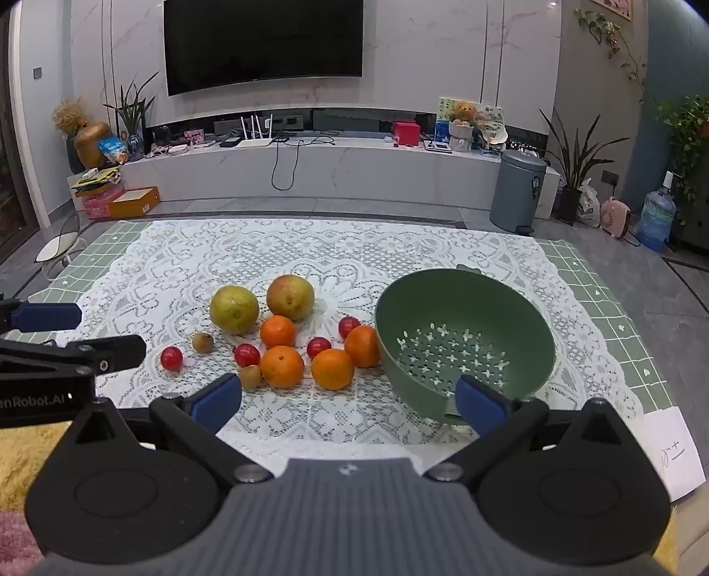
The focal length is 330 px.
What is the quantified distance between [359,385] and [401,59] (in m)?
1.878

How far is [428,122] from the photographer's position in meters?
1.778

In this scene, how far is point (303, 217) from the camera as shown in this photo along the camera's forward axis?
1.663m

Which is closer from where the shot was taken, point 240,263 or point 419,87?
point 240,263

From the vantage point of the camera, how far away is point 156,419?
0.076 meters

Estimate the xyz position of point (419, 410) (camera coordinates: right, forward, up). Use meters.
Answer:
(0.067, 0.301, -0.107)

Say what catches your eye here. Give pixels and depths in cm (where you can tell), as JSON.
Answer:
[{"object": "empty green colander bowl", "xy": [465, 344], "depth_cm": 41.2}, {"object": "white paper", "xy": [674, 457]}]

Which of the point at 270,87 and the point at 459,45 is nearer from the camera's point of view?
the point at 459,45

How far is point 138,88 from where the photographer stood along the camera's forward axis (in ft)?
5.225

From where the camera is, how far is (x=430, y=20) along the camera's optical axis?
1.338m

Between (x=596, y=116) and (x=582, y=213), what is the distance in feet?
2.300

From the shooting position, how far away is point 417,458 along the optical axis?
0.294 metres

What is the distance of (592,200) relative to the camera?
1.665 metres

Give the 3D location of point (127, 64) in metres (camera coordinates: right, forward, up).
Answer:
(-1.542, 1.463, 1.625)

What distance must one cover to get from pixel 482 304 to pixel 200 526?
0.412m

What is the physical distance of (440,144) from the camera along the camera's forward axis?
1747 mm

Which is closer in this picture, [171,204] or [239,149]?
[239,149]

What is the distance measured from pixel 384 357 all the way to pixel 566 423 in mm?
224
